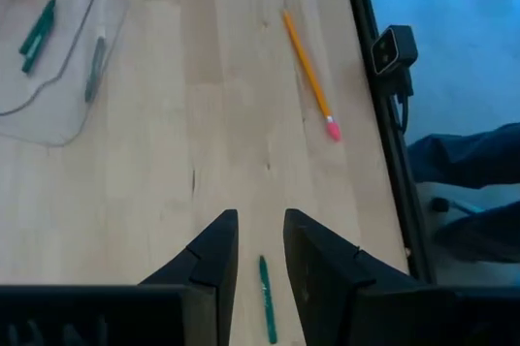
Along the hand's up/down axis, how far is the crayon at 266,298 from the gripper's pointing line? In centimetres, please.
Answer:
Down: 18.0 centimeters
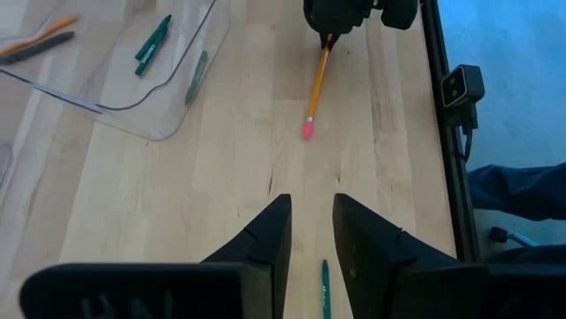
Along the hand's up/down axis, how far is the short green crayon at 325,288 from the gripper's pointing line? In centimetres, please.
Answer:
Down: 19.3 centimeters
